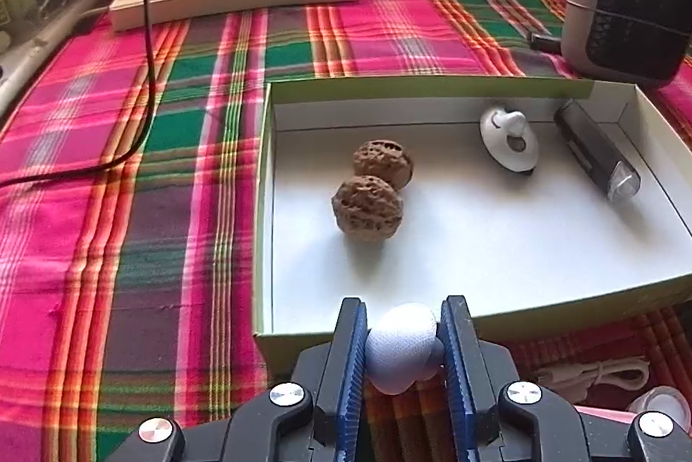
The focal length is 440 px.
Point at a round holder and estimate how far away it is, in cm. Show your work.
Pixel: (508, 136)
Opposite edges: (492, 107), (528, 174)
Size in pixels = √((528 - 492)² + (174 - 107)²) = 76 px
Physical size ≈ 4.2 cm
Distance = focal length · physical size / size in pixels = 440 · 4.2 / 76 = 24.3 cm
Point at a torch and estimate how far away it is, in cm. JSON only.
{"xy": [596, 157], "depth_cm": 22.5}
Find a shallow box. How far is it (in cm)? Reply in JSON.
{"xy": [542, 263], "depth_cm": 19.9}
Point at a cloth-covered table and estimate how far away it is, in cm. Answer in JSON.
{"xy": [84, 255], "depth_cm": 17.5}
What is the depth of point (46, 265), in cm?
16.6
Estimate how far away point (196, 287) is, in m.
0.174
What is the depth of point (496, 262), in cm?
19.7
